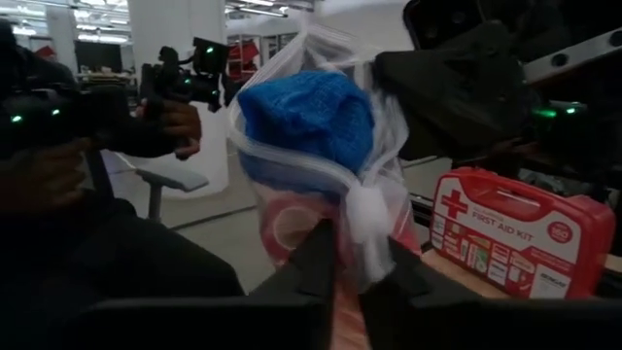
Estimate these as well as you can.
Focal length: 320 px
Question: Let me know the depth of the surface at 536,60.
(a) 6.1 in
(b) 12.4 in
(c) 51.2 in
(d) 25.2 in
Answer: (a)

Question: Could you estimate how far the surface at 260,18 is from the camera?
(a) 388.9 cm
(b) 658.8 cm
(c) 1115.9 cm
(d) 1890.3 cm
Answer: (a)

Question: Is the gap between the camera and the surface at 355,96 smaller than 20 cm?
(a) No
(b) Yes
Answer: (b)

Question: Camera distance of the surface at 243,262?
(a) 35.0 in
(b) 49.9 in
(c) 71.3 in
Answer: (c)

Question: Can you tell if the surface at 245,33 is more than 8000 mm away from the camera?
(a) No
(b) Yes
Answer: (a)

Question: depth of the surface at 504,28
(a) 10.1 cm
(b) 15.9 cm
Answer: (b)

